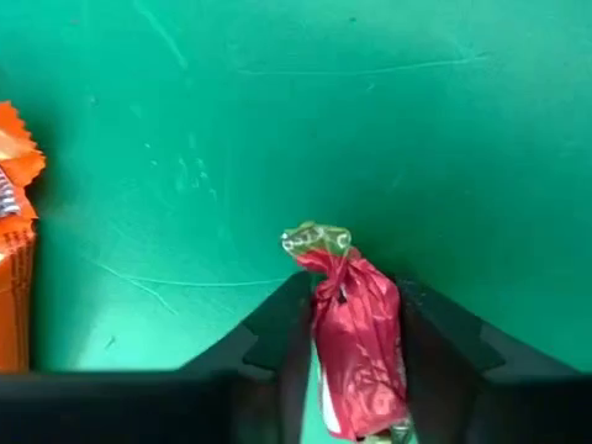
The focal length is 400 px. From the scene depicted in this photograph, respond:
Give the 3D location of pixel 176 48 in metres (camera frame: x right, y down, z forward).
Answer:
(-0.030, -0.044, 0.102)

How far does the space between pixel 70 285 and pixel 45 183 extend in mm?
33

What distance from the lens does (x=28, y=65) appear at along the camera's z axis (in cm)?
11.3

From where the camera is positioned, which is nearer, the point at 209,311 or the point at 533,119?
the point at 533,119

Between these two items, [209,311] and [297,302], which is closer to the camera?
[297,302]

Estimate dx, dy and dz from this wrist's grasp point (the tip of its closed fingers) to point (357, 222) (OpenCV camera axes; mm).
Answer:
(0, -18, -5)

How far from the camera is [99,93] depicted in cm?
11.0

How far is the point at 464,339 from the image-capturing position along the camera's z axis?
0.218ft

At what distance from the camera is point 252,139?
0.10 meters

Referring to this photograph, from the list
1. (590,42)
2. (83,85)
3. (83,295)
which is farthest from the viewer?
(83,295)

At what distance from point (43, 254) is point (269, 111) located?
0.288 feet

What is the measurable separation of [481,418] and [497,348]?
11 millimetres

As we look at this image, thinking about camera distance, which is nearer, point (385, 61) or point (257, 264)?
point (385, 61)

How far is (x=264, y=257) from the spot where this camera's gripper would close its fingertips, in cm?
2.6

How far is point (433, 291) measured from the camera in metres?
0.09

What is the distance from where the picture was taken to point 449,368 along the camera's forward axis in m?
0.07

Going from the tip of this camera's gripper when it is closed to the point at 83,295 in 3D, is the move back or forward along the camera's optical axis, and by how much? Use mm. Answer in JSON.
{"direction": "forward", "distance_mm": 23}

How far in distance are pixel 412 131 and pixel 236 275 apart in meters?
0.06

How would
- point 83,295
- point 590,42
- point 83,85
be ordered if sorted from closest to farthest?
1. point 590,42
2. point 83,85
3. point 83,295

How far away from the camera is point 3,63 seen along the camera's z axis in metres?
0.12

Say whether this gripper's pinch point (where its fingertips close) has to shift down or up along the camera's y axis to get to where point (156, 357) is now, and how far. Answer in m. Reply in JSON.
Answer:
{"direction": "down", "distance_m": 0.026}

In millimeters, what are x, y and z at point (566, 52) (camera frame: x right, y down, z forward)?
(58, -36, 82)

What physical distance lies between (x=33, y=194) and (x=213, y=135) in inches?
2.46

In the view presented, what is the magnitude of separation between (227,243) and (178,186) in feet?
0.07

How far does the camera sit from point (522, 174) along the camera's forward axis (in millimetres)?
91

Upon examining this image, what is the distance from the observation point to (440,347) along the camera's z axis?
0.240 ft

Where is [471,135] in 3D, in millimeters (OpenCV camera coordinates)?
(41, -20, 91)
